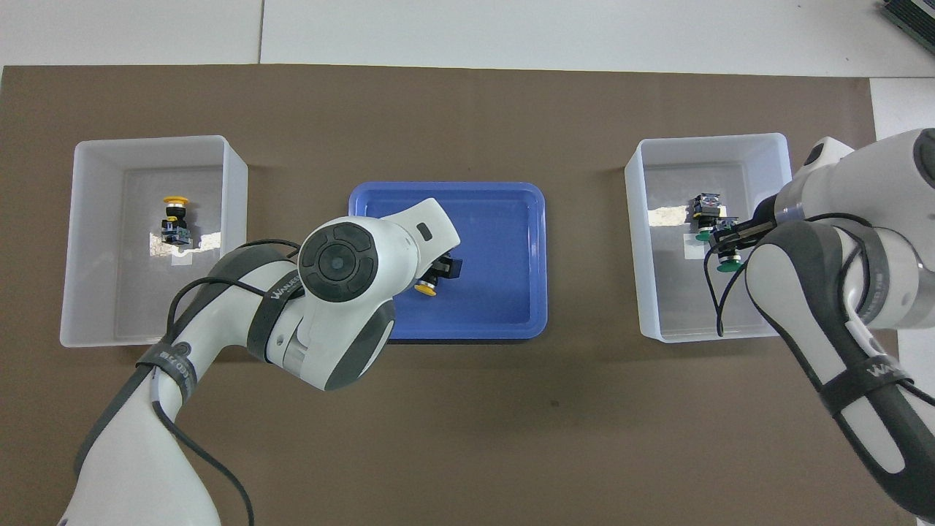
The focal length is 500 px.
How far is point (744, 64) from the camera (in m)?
0.94
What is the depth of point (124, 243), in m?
0.88
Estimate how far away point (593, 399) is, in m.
0.85
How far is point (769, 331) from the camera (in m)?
0.86
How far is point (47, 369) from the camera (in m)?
0.85
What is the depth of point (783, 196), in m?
0.58
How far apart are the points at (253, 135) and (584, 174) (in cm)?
60.2
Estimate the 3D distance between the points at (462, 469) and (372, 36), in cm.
79.4
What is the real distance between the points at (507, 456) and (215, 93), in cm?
83.5
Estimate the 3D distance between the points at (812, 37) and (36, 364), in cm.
151.3
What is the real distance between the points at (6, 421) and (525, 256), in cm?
90.6
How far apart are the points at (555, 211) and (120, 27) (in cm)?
88.2
